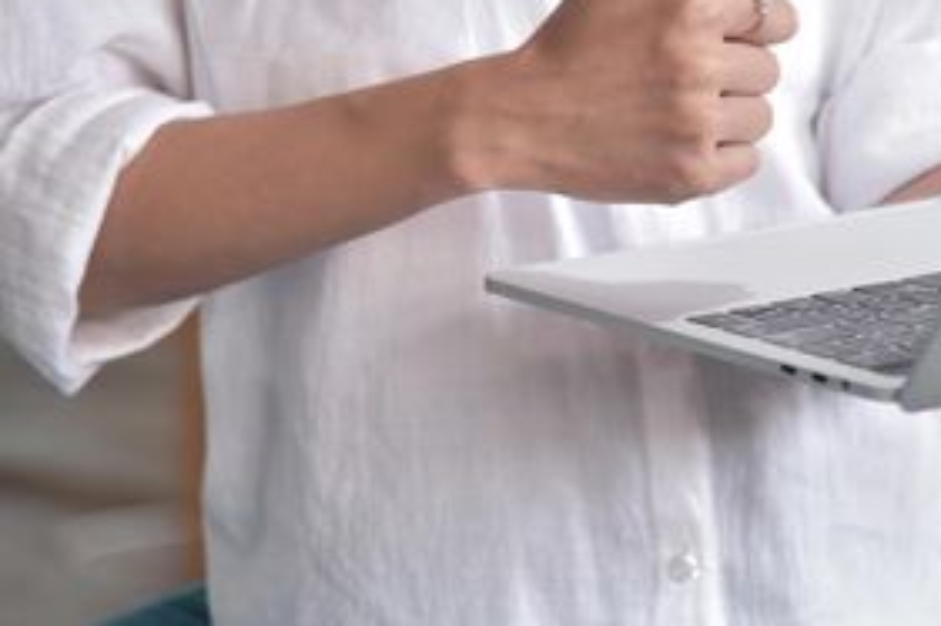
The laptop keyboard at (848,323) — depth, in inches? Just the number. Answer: 86.8
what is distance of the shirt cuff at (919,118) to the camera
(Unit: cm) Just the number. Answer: 240.8
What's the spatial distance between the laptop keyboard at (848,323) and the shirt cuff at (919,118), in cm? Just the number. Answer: 22.1
